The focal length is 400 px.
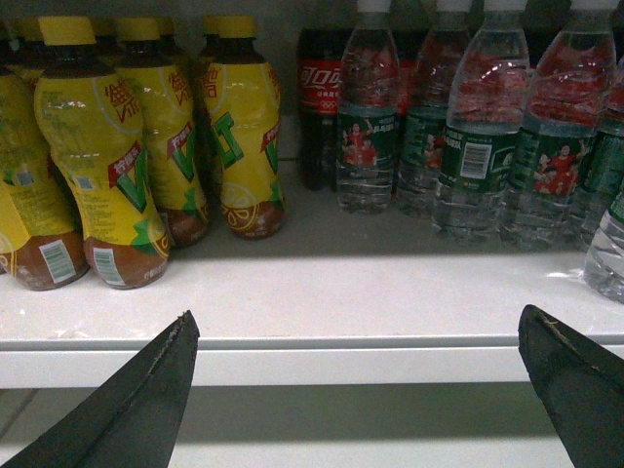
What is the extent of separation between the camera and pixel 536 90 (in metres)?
0.330

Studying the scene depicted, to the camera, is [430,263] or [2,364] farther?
[430,263]

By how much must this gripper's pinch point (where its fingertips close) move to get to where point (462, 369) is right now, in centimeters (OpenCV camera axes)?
(9.8, 7.1, 19.1)

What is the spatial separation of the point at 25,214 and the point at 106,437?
306 millimetres

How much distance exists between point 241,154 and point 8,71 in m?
0.172

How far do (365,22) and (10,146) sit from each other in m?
0.316

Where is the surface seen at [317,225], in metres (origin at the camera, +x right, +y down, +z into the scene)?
(-0.003, -0.021, 0.438)

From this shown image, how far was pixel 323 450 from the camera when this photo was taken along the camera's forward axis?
0.456 m

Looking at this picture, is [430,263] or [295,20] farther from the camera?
[295,20]

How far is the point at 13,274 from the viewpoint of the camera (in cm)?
32.0

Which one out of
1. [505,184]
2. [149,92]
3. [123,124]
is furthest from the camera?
[505,184]

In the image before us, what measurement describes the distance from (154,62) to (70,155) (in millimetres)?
102

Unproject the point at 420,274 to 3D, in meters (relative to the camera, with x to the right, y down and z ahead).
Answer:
(0.092, 0.028, 0.359)

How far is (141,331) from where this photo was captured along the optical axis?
0.291 metres

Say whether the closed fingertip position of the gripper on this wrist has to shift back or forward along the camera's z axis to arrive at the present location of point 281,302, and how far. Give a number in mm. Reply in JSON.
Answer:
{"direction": "forward", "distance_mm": 222}

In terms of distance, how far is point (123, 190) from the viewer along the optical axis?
0.292m

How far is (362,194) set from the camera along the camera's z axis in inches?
17.56

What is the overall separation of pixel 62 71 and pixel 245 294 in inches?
8.00

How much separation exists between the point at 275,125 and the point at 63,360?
25.1 cm

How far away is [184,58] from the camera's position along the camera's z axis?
341mm

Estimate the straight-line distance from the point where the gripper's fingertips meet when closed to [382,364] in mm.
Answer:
203

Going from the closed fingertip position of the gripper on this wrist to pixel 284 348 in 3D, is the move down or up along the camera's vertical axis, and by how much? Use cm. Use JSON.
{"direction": "down", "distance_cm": 5.5}

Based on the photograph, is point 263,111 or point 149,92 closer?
point 149,92

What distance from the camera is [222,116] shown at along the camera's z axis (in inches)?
13.21

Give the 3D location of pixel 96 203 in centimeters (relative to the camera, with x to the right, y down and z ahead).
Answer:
(-16.6, -3.1, 28.8)

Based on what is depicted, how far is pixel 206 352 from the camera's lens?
282 mm

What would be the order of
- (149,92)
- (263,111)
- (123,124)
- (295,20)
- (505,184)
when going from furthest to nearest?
(295,20) → (505,184) → (263,111) → (149,92) → (123,124)
